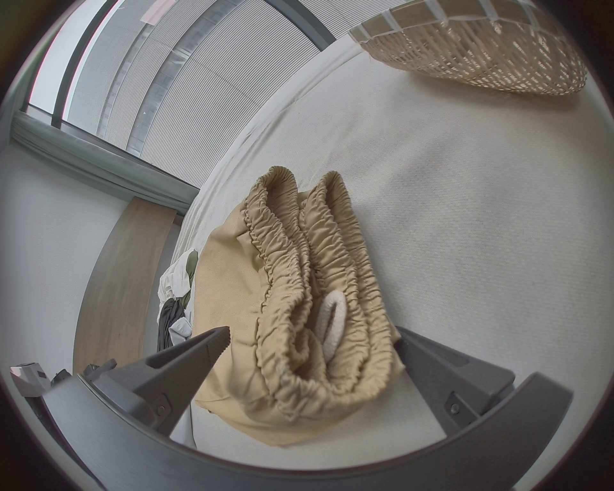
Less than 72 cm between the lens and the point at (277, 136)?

yes

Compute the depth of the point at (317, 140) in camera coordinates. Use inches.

7.3 in, roughly.

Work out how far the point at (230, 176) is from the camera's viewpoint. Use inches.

Roughly 16.5 in.

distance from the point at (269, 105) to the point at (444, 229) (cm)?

About 82.7 cm apart.

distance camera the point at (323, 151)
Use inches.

It's about 6.6 in away.

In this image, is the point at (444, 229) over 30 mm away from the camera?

yes

